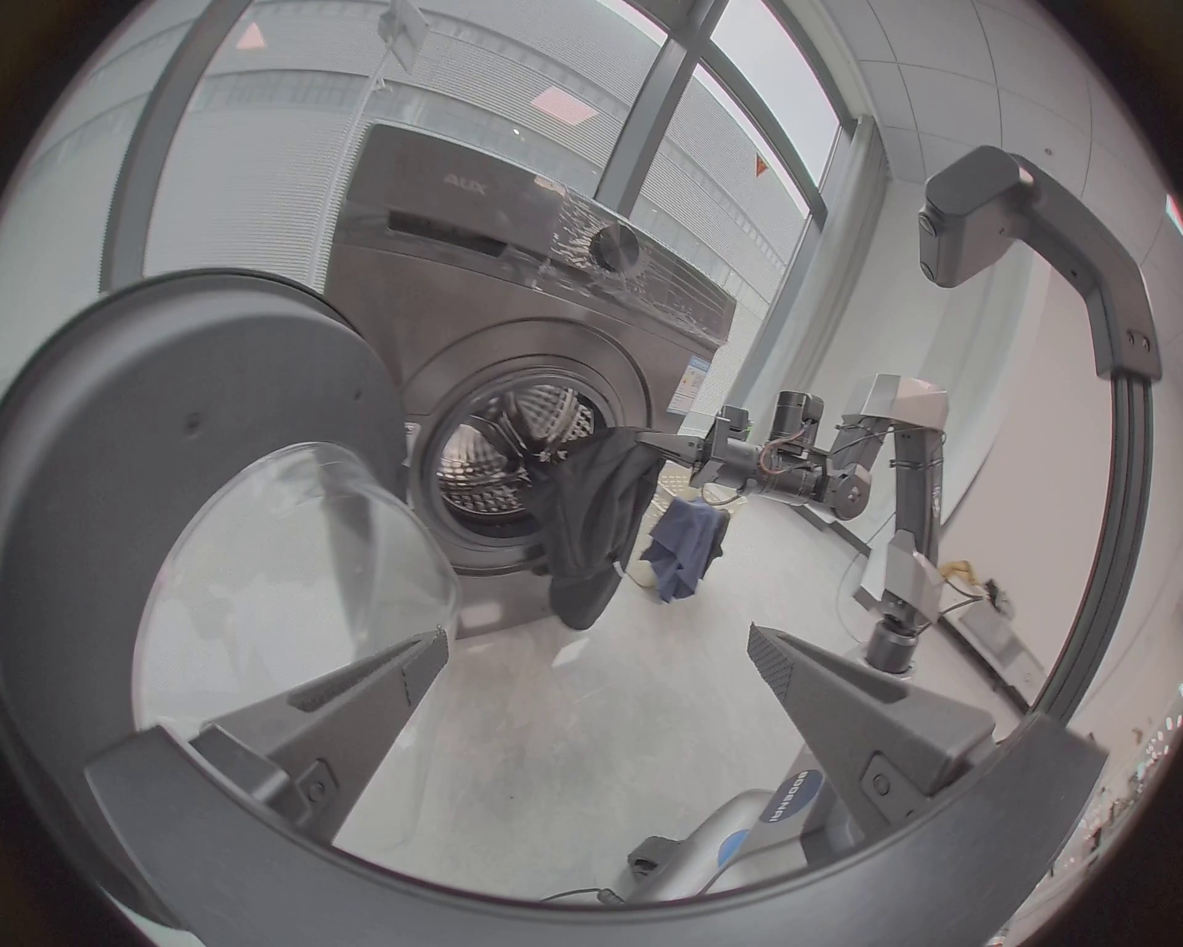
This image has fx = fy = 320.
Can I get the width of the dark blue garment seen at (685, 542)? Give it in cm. 28.5 cm or so.
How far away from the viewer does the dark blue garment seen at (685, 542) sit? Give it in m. That's 0.844 m.
